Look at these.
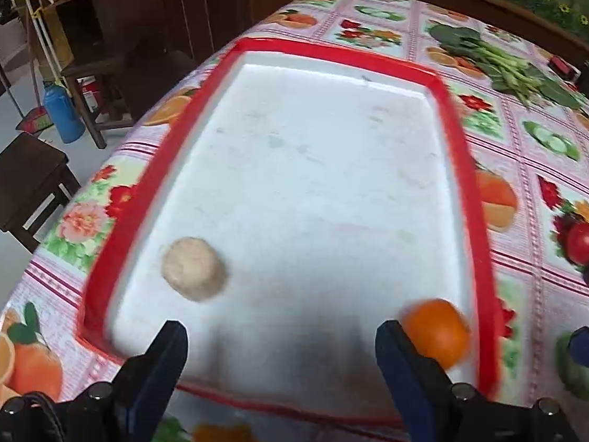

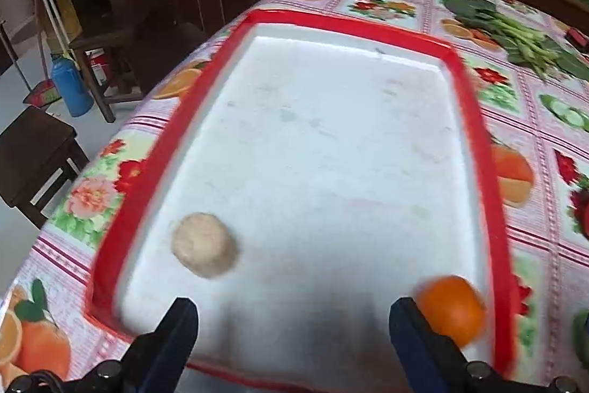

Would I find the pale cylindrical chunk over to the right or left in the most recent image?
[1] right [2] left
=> [2] left
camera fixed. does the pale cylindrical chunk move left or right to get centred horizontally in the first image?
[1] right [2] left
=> [1] right
